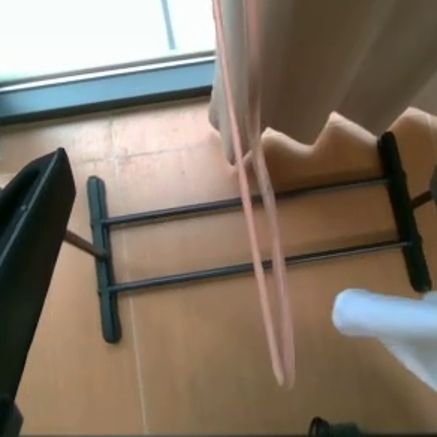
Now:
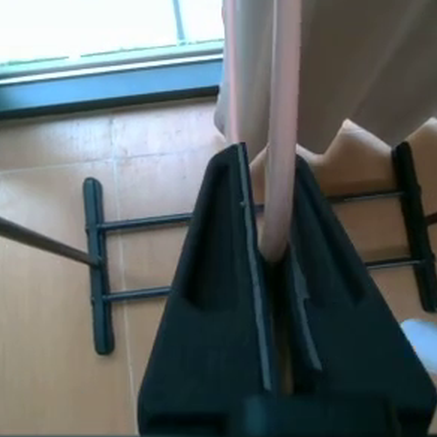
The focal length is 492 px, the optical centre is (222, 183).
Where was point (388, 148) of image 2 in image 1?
[373, 138]
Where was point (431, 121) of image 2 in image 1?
[411, 110]
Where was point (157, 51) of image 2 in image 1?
[152, 55]
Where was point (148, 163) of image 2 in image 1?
[148, 161]
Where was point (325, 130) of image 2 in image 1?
[313, 122]
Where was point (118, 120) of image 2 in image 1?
[118, 121]
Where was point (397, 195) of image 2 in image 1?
[383, 182]
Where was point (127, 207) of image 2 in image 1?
[130, 203]
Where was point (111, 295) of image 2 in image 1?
[116, 286]
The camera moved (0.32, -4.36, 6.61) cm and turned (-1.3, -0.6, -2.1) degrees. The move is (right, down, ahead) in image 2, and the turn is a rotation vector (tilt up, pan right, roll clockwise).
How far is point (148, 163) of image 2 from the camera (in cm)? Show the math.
In image 1: (148, 161)
Lens distortion: small
With the camera's turn undone = (148, 161) rotated by (1.3, 0.6, 2.1) degrees = (154, 147)
Shift in y = 147 - 163 = -16 px
Pixels from centre = 147 - 183 = -36 px
Depth = (focal length * move down - pixels from centre * move ahead) / shift = (492 * (-4.36) - (-36) * 6.61) / (-16) = (-2145.12 - (-237.96)) / (-16) = -1907.16 / (-16) = 119.2 cm
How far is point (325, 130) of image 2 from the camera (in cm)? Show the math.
In image 1: (313, 122)
Lens distortion: small
With the camera's turn undone = (313, 122) rotated by (1.3, 0.6, 2.1) degrees = (321, 114)
Shift in y = 114 - 130 = -16 px
Pixels from centre = 114 - 183 = -69 px
Depth = (focal length * move down - pixels from centre * move ahead) / shift = (492 * (-4.36) - (-69) * 6.61) / (-16) = (-2145.12 - (-456.09)) / (-16) = -1689.03 / (-16) = 105.6 cm
